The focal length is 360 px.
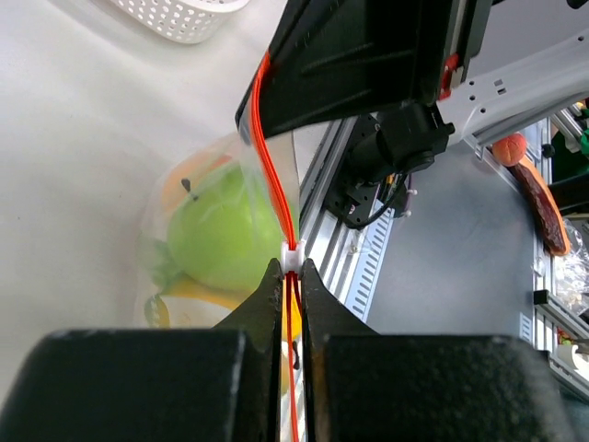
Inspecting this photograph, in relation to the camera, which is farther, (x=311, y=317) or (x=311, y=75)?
(x=311, y=75)

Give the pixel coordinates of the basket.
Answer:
(185, 14)

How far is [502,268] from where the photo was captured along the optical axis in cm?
66.5

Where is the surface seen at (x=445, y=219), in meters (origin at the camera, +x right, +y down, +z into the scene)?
(0.253, -0.007, 0.612)

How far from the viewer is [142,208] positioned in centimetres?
34.9

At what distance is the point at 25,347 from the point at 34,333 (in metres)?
0.01

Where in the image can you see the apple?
(225, 235)

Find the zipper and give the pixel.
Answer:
(273, 177)

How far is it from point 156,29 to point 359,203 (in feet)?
1.06

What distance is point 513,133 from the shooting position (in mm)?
722

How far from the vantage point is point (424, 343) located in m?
0.03

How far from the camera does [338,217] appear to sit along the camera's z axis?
1.578 feet

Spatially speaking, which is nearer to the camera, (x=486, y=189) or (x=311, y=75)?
(x=311, y=75)

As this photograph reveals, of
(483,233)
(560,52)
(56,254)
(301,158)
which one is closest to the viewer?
(56,254)

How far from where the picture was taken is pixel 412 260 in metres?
0.54

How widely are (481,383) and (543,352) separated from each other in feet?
2.47

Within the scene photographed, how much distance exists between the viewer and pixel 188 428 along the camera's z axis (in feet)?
0.10

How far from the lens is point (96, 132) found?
13.67 inches

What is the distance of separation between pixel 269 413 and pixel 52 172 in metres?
0.34

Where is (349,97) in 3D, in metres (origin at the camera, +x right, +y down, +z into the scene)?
(0.024, -0.059, 0.166)
